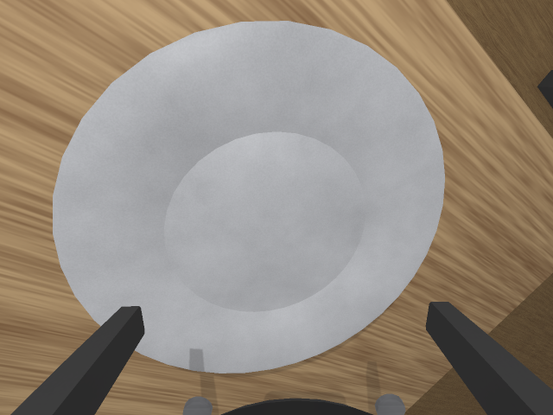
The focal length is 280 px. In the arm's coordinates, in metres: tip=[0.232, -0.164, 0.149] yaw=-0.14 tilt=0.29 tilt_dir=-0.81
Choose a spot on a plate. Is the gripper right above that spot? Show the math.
Plate: pixel (250, 195)
Going straight down, the gripper lands at: (254, 223)
Error right in the picture ≈ -0.002 m
Error up in the picture ≈ 0.019 m
Picture right, in the arm's axes = (cos(yaw), sin(yaw)) = (cos(-0.14), sin(-0.14)) = (0.990, -0.140)
Picture up, in the arm's axes = (-sin(yaw), cos(yaw)) = (0.140, 0.990)
Move = error right × picture right + error up × picture up = -0.002 × (0.990, -0.140) + 0.019 × (0.140, 0.990) = (0.001, 0.019) m
New position = tip + move = (0.232, -0.164) + (0.001, 0.019) = (0.233, -0.145) m
Length of the move = √(0.001² + 0.019²) = 0.019 m
Lined up (within 0.02 m)? 0.019 < 0.02, so yes
